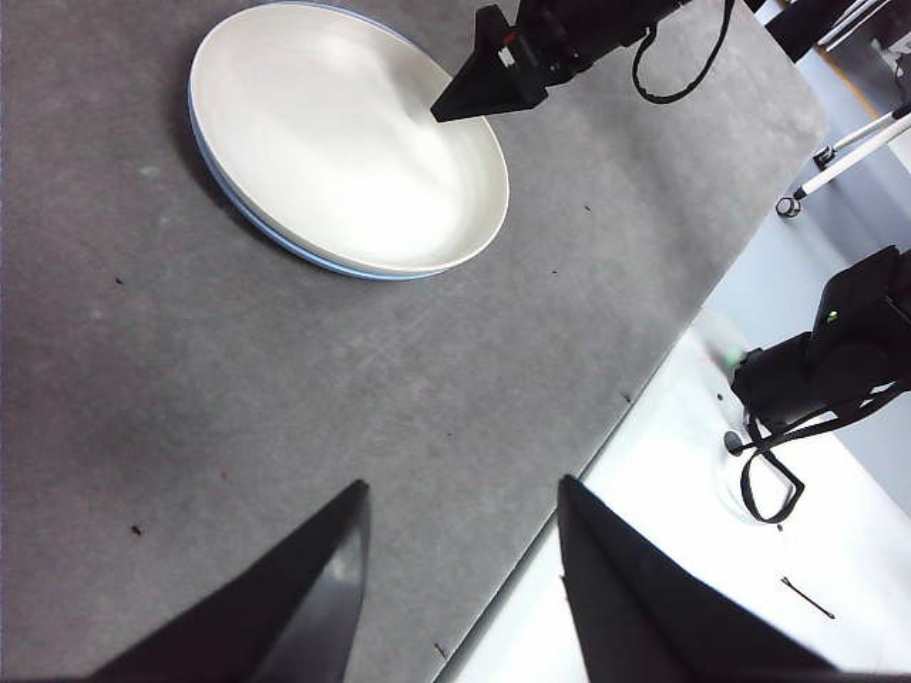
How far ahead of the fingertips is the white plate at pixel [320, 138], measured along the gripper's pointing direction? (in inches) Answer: 12.8
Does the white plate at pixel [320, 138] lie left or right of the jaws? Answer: left
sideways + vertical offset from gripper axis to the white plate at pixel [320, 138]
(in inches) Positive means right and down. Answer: -3.7, -1.9
